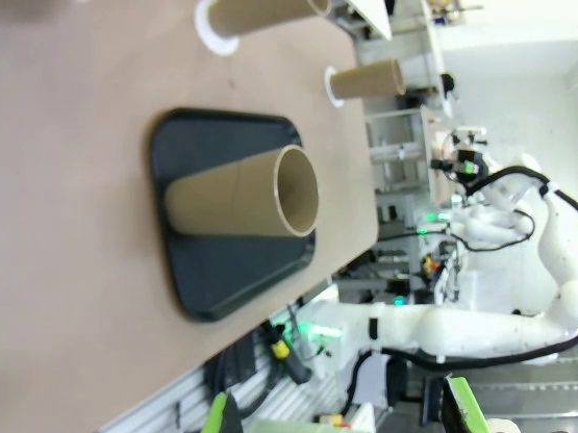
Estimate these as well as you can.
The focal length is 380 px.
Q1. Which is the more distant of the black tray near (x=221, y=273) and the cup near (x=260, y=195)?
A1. the black tray

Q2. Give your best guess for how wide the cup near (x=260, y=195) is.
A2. approx. 7.2 cm

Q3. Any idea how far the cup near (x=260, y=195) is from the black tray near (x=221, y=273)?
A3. approx. 19.3 cm

